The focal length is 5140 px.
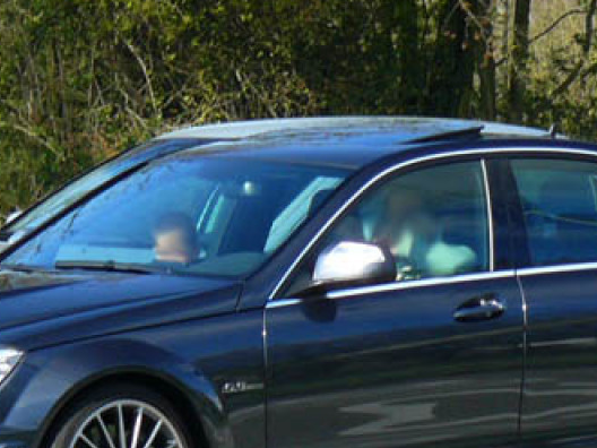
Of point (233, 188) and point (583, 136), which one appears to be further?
point (583, 136)

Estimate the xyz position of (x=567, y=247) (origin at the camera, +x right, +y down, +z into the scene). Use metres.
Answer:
(1.09, 0.09, 20.88)

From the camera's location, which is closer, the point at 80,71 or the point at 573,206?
the point at 573,206

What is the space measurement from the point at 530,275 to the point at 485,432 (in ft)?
2.61

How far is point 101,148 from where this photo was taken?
53897mm

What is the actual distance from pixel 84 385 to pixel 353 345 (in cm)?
147

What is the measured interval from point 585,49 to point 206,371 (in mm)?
41266

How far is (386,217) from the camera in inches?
800

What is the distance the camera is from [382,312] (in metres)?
19.7

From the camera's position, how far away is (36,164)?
54055mm

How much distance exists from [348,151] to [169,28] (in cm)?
3279

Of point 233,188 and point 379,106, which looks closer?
point 233,188

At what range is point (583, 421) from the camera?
20.5 m

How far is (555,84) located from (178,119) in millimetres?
7155

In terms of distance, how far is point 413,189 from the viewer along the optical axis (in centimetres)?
2055

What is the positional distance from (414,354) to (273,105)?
35.0m

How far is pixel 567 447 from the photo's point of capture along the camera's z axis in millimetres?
20375

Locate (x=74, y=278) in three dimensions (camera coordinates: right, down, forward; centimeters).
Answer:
(-85, 21, 1957)

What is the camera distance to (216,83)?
54.3m

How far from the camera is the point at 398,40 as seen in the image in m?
56.9

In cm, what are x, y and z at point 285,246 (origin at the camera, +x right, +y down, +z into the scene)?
(-5, 8, 1969)
